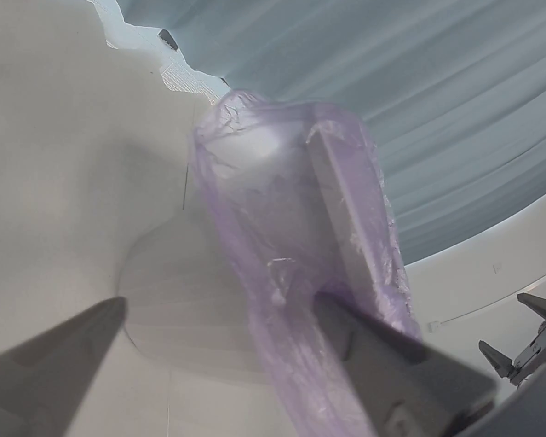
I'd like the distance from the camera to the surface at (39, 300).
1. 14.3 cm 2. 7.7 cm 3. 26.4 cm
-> 1
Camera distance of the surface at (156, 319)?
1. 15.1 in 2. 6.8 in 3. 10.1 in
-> 2
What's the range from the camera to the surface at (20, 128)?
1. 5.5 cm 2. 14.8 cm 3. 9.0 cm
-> 2
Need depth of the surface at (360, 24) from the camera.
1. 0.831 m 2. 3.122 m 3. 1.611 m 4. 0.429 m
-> 4
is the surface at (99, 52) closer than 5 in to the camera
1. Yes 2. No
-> 2
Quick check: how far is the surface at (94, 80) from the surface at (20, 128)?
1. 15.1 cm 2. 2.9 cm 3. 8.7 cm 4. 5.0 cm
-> 1
